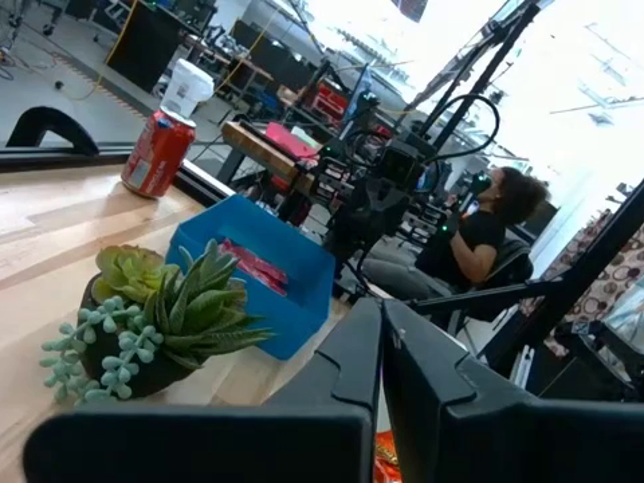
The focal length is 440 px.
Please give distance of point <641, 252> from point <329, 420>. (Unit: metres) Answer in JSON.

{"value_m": 3.838}

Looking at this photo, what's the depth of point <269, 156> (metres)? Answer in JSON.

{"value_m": 1.754}

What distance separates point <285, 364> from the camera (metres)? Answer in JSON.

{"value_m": 0.474}

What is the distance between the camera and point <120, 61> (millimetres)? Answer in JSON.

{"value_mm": 4851}

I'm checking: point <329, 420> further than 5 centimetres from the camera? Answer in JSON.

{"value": false}

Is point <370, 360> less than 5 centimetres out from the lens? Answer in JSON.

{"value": false}

